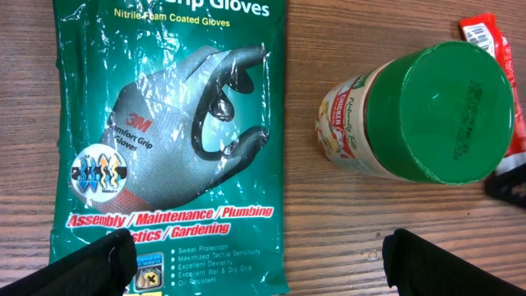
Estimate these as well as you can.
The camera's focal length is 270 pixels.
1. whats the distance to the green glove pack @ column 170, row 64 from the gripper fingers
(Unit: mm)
About 115 mm.
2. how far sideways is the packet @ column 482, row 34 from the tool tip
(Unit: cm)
18.4 cm to the right.
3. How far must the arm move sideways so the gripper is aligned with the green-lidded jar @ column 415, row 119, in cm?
6.7 cm to the right.
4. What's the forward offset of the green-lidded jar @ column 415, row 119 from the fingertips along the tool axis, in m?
About 0.039 m.
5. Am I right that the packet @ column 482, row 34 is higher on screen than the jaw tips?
Yes.
